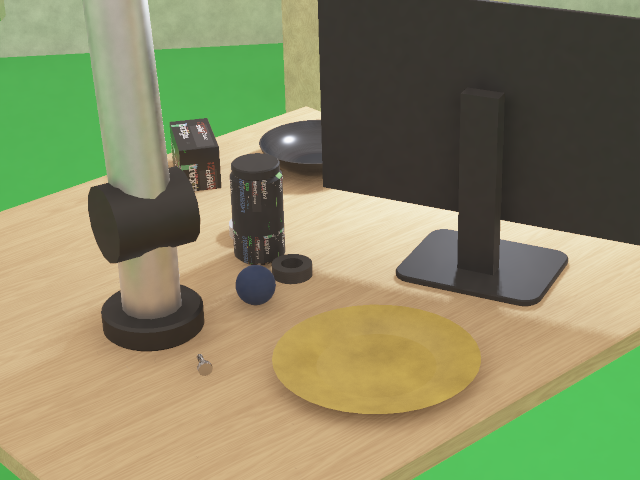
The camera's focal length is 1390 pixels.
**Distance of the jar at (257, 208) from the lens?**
approximately 2.02 metres

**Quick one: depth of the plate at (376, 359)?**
approximately 1.82 metres

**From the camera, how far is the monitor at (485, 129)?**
approximately 1.91 metres

